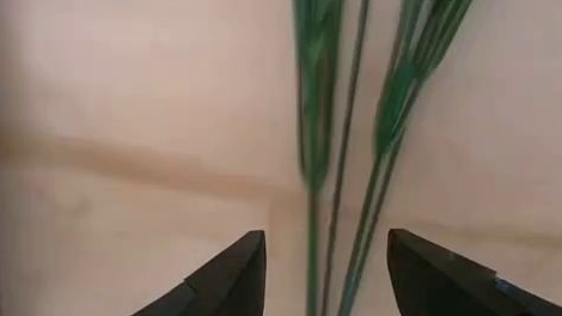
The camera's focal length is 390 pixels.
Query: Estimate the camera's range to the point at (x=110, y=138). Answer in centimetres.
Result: 15 centimetres
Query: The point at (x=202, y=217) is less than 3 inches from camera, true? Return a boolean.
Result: false
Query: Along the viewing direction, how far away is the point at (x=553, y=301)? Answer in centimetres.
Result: 12 centimetres
